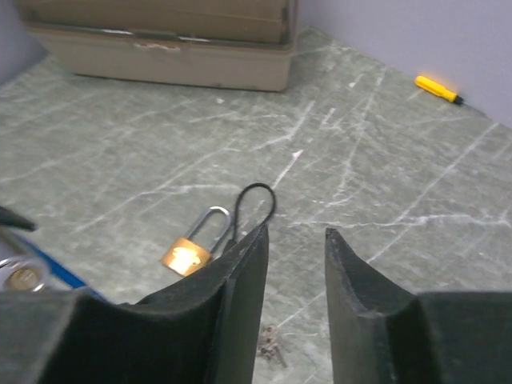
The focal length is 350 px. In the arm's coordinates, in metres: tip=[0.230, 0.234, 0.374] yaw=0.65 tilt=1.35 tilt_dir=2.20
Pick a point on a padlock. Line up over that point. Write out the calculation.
Padlock: pixel (187, 256)
Where the gripper would land: (291, 328)
Error right in the picture ≈ -0.148 m
Error up in the picture ≈ 0.093 m
Picture right, in the arm's axes = (cos(yaw), sin(yaw)) = (cos(0.65), sin(0.65)) = (0.796, 0.605)
Picture up, in the arm's axes = (-sin(yaw), cos(yaw)) = (-0.605, 0.796)
Move = error right × picture right + error up × picture up = -0.148 × (0.796, 0.605) + 0.093 × (-0.605, 0.796) = (-0.174, -0.016) m
New position = tip + move = (0.230, 0.234) + (-0.174, -0.016) = (0.056, 0.218) m
Length of the move = √((-0.174)² + (-0.016)²) = 0.175 m
Lined up already (within 0.02 m)? 0.175 ≥ 0.02, so no
